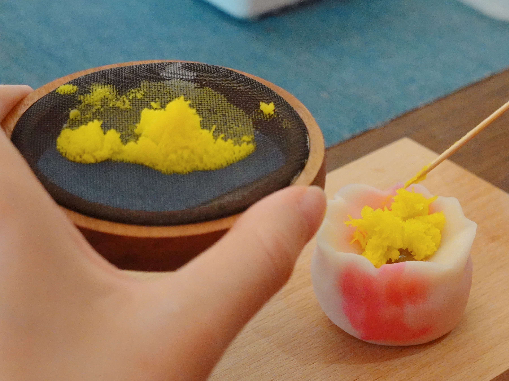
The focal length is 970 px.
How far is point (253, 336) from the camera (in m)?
0.317
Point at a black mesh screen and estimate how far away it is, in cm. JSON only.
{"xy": [152, 184], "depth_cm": 24.9}
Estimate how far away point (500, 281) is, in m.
0.334
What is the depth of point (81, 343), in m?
0.209
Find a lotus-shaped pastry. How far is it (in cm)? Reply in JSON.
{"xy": [392, 284], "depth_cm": 29.2}
